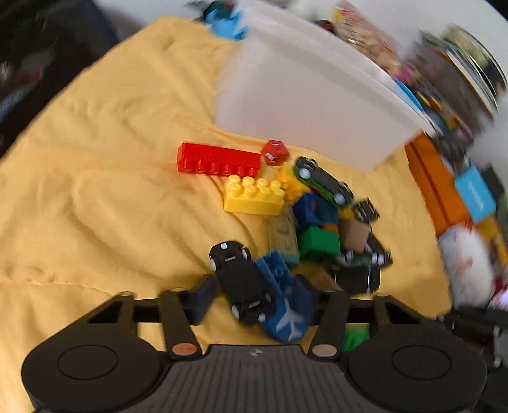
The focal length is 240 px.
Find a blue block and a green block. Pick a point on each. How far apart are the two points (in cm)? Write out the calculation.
Blue block: pixel (270, 264), depth ≈ 16.9 cm
Green block: pixel (318, 244), depth ≈ 18.4 cm
Difference across the image ≈ 4.1 cm
Depth difference = 18.4 - 16.9 = 1.5 cm
Distance = √(difference across the image² + depth difference²) = √(4.1² + 1.5²) = 4.4 cm
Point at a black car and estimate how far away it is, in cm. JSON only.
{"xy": [244, 284], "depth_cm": 15.5}
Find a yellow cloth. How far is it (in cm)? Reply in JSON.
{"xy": [99, 214], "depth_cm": 14.2}
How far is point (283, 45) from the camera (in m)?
0.142
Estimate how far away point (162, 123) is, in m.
0.201
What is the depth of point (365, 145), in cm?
25.9
